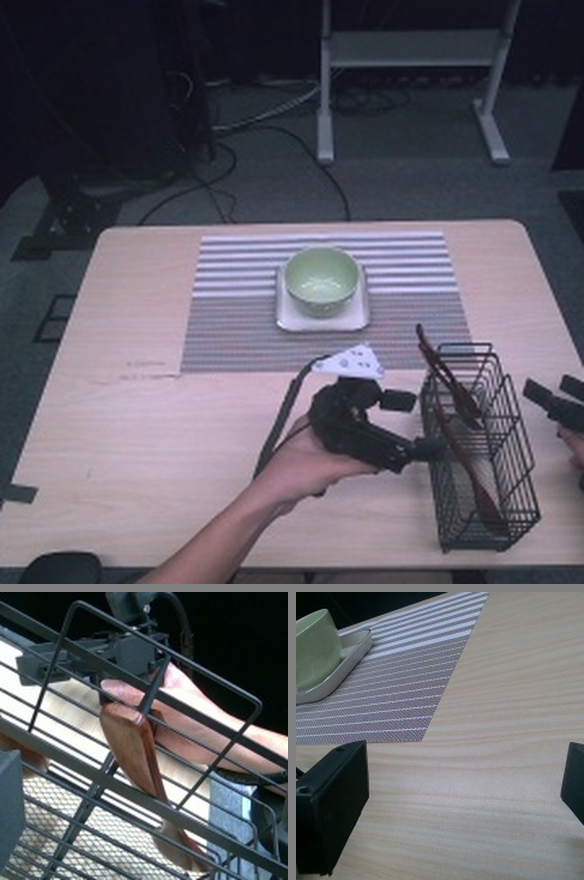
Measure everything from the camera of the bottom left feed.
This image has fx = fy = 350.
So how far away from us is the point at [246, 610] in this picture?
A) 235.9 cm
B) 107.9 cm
B
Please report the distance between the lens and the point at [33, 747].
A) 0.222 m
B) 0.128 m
B
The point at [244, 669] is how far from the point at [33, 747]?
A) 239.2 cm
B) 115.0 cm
B
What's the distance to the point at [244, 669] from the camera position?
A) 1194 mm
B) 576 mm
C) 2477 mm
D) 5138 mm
A
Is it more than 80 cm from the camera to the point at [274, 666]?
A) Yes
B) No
A
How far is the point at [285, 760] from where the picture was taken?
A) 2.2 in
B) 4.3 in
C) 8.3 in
C
